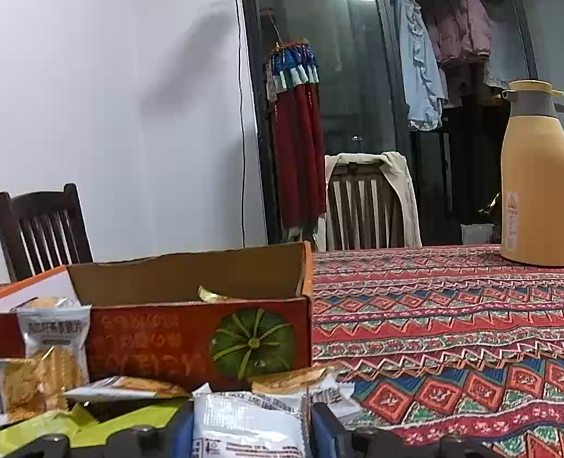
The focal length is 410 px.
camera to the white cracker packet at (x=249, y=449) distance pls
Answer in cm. 10.1 cm.
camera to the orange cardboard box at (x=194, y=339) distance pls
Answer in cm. 26.0 cm.
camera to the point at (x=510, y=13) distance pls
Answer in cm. 239.2 cm.
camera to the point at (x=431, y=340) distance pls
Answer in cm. 33.6 cm.
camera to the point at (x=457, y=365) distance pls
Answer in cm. 28.1 cm.
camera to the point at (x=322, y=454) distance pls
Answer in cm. 9.4 cm.
